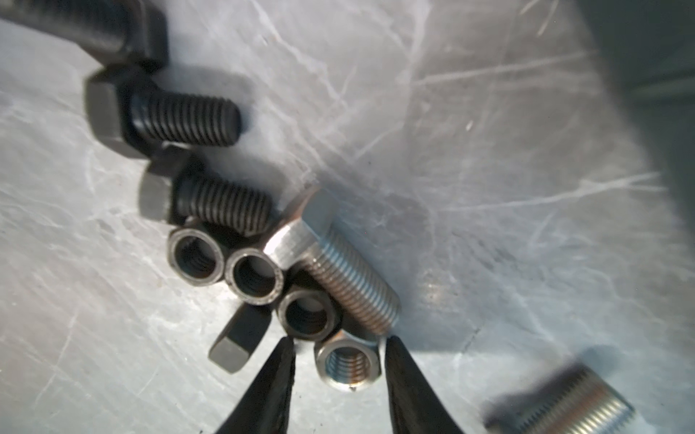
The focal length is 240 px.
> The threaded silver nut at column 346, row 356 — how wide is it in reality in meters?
0.025 m
